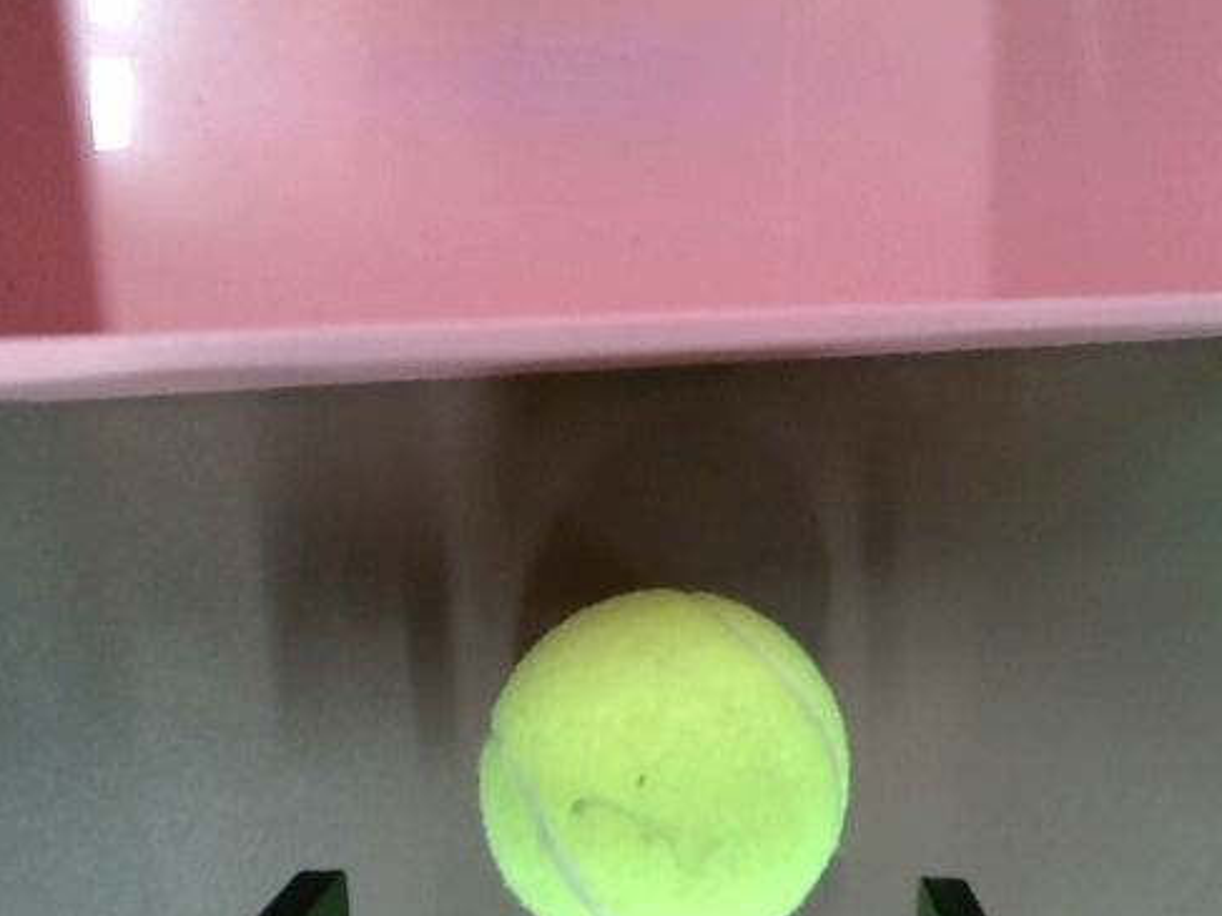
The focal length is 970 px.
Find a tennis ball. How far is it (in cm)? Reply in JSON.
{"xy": [663, 779], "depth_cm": 14.7}
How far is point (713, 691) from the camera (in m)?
0.152
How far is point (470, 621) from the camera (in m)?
0.198
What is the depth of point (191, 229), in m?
0.179
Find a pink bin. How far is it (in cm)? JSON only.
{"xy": [201, 164], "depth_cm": 17.9}
